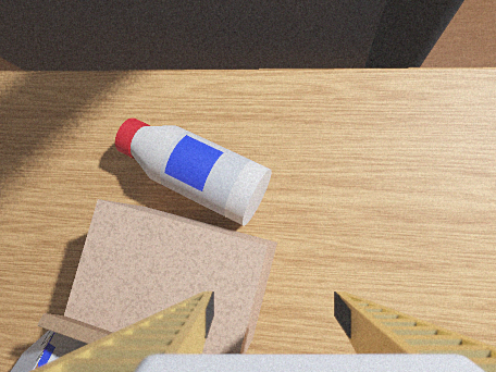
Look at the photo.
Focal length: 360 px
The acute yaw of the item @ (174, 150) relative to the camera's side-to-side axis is 26 deg.
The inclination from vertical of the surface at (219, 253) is 90 deg.
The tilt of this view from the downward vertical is 12 deg.
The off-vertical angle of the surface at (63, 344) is 0 deg.
